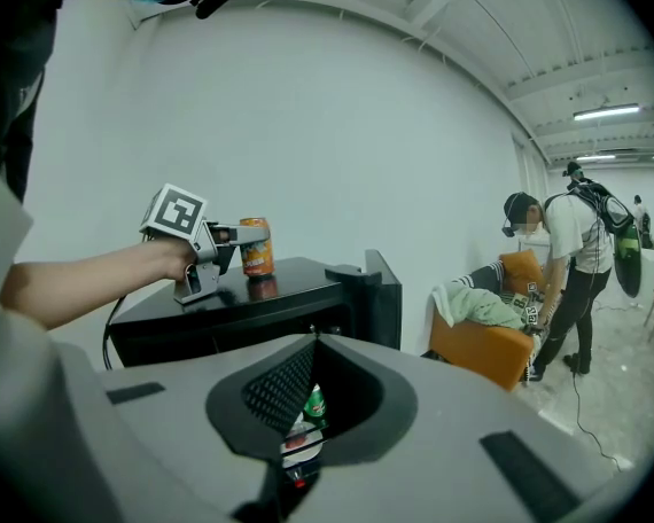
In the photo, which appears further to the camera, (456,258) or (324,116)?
(456,258)

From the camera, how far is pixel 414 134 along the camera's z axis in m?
0.91

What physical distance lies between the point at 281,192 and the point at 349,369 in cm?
76.3

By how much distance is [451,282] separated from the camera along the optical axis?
1.07 metres

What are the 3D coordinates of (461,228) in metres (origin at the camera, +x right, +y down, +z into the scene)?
(1.047, -0.241, 1.153)

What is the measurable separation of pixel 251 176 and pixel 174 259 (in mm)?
606

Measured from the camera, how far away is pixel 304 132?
0.70 meters

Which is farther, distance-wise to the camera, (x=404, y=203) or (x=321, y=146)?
(x=404, y=203)

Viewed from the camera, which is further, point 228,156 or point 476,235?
point 476,235

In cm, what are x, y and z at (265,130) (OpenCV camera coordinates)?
(-27.5, -59.7, 64.5)

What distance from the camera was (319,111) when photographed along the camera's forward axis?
27.80 inches

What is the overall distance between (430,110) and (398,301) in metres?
1.52

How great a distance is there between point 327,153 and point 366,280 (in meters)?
0.76

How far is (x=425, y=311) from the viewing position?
1.11 meters

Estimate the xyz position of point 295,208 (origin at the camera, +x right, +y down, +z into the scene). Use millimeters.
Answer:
(-140, -239, 748)

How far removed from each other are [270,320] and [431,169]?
1.29 m

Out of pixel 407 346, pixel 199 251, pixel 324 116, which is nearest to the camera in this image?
pixel 199 251

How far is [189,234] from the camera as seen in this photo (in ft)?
0.63

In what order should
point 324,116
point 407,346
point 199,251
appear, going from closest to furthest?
point 199,251 → point 324,116 → point 407,346

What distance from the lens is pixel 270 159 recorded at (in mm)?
677

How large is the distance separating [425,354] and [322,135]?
1.66 m

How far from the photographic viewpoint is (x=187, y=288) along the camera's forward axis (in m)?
0.21

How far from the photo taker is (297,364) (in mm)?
87
